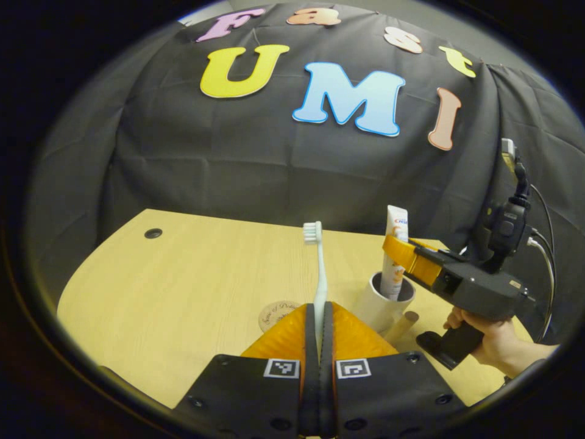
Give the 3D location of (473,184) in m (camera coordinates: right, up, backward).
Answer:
(0.932, 0.222, -0.671)

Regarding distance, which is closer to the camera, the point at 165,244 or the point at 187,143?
the point at 165,244

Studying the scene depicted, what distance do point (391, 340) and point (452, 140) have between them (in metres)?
0.93

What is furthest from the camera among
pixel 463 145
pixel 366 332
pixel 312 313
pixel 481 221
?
pixel 481 221

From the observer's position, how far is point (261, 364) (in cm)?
6.2

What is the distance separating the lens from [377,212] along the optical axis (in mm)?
770

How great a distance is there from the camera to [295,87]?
0.58 meters

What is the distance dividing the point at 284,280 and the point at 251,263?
94mm

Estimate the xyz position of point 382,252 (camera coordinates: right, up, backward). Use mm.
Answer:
(286, -119, -569)

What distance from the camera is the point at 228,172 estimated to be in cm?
71.5

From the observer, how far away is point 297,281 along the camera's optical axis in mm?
407

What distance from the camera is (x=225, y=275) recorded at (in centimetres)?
39.1

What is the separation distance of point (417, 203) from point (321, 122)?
1.880ft

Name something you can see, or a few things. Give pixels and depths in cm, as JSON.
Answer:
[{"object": "desk", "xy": [184, 286], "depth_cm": 33.4}]

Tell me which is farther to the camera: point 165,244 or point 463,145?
point 463,145

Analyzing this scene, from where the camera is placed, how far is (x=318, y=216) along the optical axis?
782 mm

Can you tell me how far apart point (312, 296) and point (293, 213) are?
1.515 feet

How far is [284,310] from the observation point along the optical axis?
32.4cm
